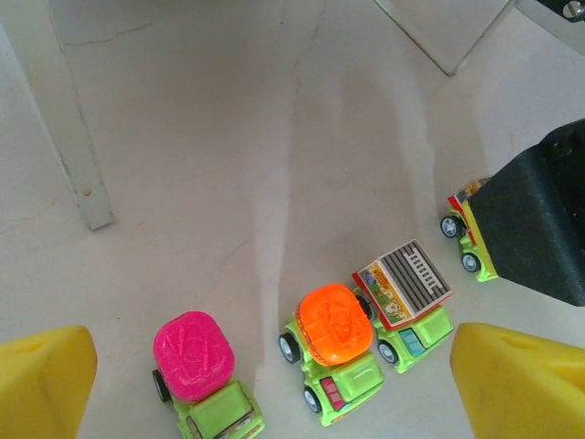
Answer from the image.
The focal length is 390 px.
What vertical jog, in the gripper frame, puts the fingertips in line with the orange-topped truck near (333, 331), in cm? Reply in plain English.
In the tool frame, the vertical correction needed to align with the orange-topped truck near (333, 331) is 3.9 cm down.
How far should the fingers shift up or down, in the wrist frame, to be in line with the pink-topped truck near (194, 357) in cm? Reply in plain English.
In the gripper's frame, the pink-topped truck near (194, 357) sits relative to its pointing line, up or down, at 3.7 cm down.
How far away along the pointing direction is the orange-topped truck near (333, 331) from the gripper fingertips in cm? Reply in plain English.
Along the tool axis, the orange-topped truck near (333, 331) sits beyond the tool tip by 4.4 cm.
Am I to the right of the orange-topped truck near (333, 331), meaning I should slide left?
No.
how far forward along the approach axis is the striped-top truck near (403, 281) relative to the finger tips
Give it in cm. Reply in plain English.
Counting only the direction the gripper points, the striped-top truck near (403, 281) is ahead of the jaw tips by 6.6 cm.
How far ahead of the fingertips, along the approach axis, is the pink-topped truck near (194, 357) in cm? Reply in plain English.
The forward distance from the fingertips along the approach axis to the pink-topped truck near (194, 357) is 3.0 cm.
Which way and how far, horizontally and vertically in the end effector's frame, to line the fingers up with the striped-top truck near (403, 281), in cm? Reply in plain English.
To line the gripper up with the striped-top truck near (403, 281) in its own frame, it should move 5.6 cm right and 3.2 cm down.
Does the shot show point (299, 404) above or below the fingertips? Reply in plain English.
Point (299, 404) appears below the fingertips in the shot.
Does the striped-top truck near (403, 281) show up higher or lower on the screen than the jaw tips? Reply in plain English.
The striped-top truck near (403, 281) is higher in the photo.
